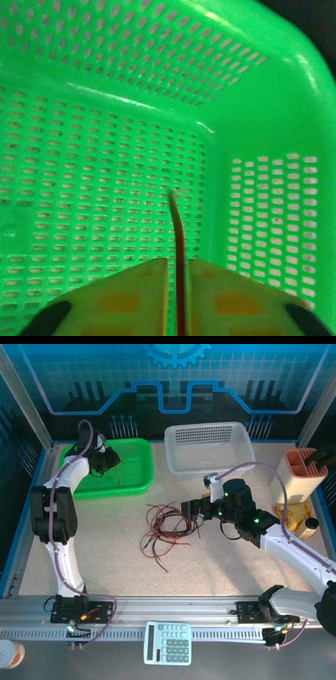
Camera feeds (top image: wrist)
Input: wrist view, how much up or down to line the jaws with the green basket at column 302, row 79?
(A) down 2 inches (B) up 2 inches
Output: B
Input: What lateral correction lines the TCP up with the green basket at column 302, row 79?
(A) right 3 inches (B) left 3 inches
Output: A
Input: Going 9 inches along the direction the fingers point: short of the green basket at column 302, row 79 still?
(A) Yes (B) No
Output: B
